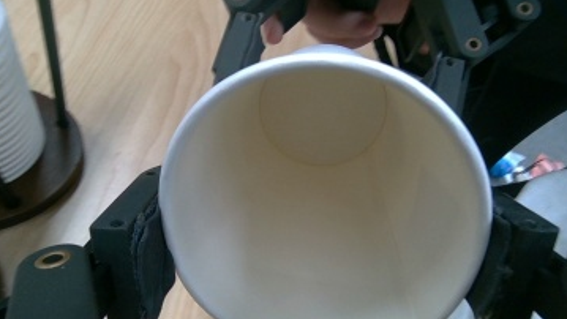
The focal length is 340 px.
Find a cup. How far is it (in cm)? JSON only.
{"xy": [326, 187], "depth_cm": 14.0}
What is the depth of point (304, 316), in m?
0.09
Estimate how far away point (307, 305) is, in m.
0.09
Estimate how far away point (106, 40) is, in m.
0.30
